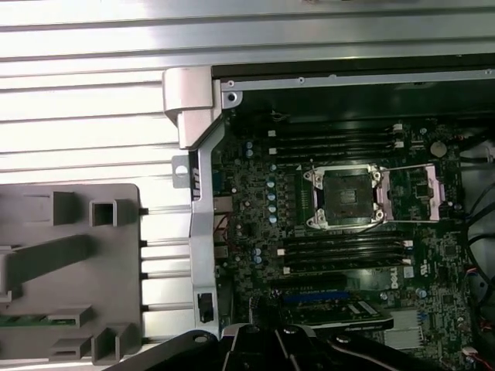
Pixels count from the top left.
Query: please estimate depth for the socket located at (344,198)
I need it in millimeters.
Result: Approximately 363 mm.
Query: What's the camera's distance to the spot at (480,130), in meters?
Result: Approximately 0.39 m.
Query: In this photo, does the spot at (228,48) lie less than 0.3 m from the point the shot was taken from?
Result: No.
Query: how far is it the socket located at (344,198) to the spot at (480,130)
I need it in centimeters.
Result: Approximately 20 cm.
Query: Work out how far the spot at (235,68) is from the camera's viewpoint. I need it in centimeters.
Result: Approximately 21 cm.
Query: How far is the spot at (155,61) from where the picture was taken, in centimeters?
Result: Approximately 38 cm.
